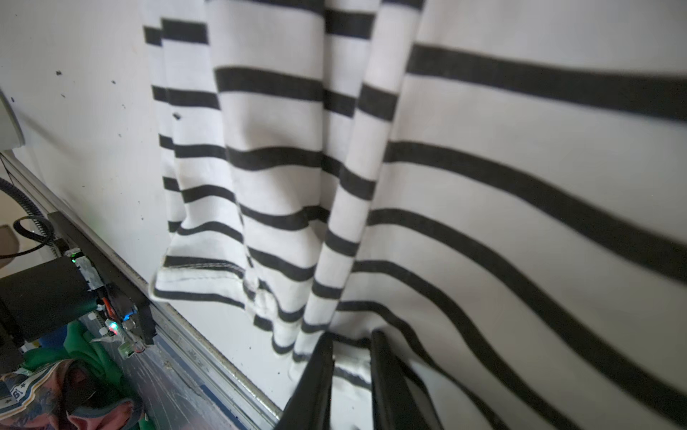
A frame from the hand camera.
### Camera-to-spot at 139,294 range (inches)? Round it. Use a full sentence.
From the lens, the spot at 139,294 is about 9 inches away.

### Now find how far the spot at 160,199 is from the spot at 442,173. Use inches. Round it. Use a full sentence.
The estimated distance from the spot at 160,199 to the spot at 442,173 is 7 inches.

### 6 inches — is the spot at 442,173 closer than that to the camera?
Yep.

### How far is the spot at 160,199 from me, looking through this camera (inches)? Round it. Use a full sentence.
Measured from the camera, the spot at 160,199 is 6 inches away.

